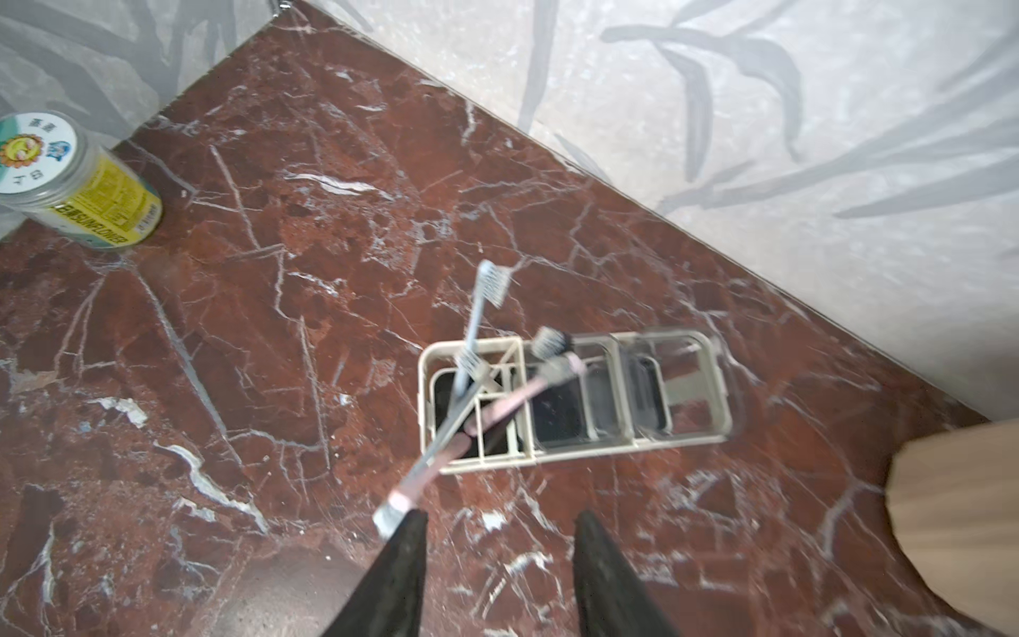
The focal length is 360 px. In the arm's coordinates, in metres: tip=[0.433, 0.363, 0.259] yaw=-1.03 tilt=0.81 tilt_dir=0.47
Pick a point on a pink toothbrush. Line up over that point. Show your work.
Pink toothbrush: pixel (518, 397)
Where the gripper would land: (479, 478)
Error right in the picture: about 0.020 m
Error up in the picture: about 0.050 m
Picture right, in the arm's axes = (cos(yaw), sin(yaw)) = (cos(-1.03), sin(-1.03)) = (0.515, -0.857)
Picture up, in the arm's axes = (-sin(yaw), cos(yaw)) = (0.857, 0.515)
Move = error right * picture right + error up * picture up = 0.020 * (0.515, -0.857) + 0.050 * (0.857, 0.515) = (0.053, 0.009) m
New position = tip + move = (0.433, 0.363) + (0.053, 0.009) = (0.486, 0.372) m
Length of the move = sqrt(0.053^2 + 0.009^2) = 0.054 m
Already lined up (within 0.02 m)? 0.054 >= 0.02, so no
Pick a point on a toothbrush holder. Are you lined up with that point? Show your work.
Toothbrush holder: pixel (683, 436)
Where the gripper would land: (479, 478)
Error right in the picture: about 0.152 m
Error up in the picture: about 0.031 m
Picture right, in the arm's axes = (cos(yaw), sin(yaw)) = (cos(-1.03), sin(-1.03)) = (0.515, -0.857)
Picture up, in the arm's axes = (-sin(yaw), cos(yaw)) = (0.857, 0.515)
Move = error right * picture right + error up * picture up = 0.152 * (0.515, -0.857) + 0.031 * (0.857, 0.515) = (0.105, -0.114) m
New position = tip + move = (0.433, 0.363) + (0.105, -0.114) = (0.538, 0.249) m
Length of the move = sqrt(0.105^2 + (-0.114)^2) = 0.155 m
Lined up (within 0.02 m)? 0.155 >= 0.02, so no
